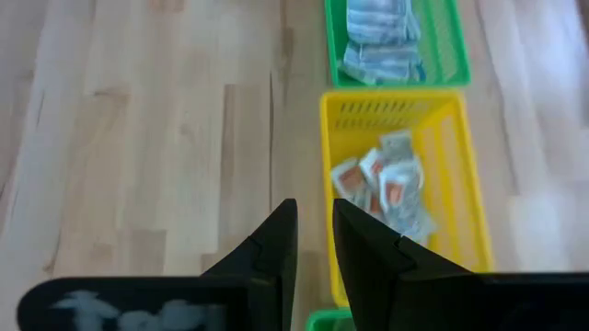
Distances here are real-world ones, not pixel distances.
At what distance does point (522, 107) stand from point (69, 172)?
17.00 inches

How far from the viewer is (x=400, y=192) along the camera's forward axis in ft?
0.81

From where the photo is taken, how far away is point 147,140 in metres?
0.27

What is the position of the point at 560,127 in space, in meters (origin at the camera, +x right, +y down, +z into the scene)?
(0.266, -0.038, 0.295)

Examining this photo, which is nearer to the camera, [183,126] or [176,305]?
[176,305]

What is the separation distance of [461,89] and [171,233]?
0.31 meters

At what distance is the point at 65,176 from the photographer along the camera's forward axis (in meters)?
0.26

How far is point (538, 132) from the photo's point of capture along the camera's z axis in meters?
0.29

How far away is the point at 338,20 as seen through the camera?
0.972 feet

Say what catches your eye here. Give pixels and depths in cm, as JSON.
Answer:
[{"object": "yellow bin", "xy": [391, 112], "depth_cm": 25.4}]

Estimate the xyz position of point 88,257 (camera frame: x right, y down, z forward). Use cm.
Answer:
(-16.9, 7.6, 24.5)

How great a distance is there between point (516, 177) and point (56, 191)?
16.37 inches

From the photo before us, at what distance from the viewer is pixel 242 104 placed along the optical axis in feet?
0.92

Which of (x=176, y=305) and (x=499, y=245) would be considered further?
(x=499, y=245)

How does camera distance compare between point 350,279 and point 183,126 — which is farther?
point 183,126

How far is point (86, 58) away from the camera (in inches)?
11.17

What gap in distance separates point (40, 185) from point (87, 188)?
40mm

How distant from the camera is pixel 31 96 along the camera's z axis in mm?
273
